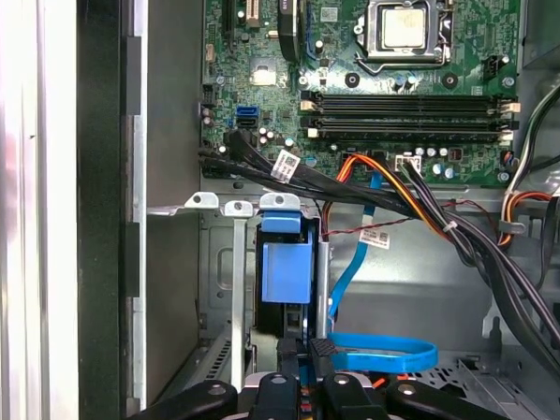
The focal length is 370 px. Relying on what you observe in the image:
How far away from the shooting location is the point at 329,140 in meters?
0.29

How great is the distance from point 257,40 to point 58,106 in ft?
0.63

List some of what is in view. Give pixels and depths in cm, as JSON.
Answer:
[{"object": "disk", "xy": [288, 274], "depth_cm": 16.2}]

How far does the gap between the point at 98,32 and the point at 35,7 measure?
0.875 ft

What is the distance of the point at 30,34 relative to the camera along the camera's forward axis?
1.104 feet

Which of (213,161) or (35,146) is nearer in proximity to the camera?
(213,161)

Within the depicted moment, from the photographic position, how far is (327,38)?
0.964 feet

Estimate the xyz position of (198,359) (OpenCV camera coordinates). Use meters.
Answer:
(-0.063, 0.116, 0.285)

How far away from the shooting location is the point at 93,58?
0.15 metres

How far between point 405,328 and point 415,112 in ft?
0.59

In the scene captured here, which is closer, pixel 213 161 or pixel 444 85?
pixel 213 161

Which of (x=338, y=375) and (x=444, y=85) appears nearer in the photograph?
(x=338, y=375)

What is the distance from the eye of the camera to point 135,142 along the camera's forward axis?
6.06 inches

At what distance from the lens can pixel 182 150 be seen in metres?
0.26

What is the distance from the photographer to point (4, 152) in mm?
342

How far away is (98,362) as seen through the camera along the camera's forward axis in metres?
0.15

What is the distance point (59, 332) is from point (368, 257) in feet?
0.96

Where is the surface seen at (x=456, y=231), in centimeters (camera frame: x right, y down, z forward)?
(11.3, 1.4, 23.6)
